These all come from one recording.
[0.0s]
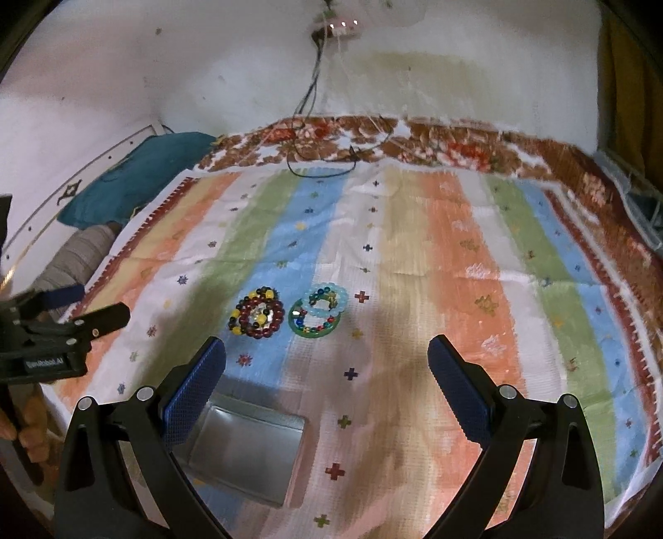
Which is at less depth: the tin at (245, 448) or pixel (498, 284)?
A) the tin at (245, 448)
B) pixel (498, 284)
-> A
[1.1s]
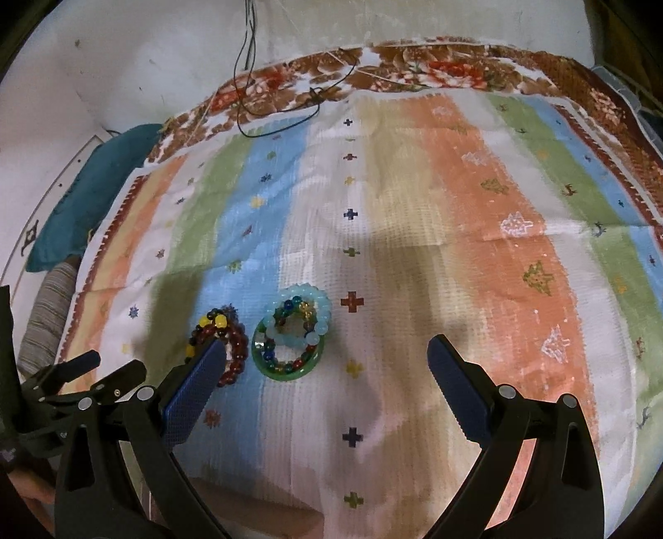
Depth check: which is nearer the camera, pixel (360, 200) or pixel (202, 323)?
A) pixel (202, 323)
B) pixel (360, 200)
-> A
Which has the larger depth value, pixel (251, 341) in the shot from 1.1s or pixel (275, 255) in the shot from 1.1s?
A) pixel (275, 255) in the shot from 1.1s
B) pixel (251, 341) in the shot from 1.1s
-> A
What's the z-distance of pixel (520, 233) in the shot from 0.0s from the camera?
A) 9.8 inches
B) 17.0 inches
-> B
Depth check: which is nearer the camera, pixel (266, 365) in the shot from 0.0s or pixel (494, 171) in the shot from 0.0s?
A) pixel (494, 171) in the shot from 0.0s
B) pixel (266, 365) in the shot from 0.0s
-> B
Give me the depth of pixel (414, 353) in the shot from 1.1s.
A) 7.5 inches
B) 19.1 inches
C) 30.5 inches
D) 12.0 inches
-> A
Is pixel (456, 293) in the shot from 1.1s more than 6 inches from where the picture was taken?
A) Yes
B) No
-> A
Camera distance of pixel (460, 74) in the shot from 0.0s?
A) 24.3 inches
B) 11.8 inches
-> A
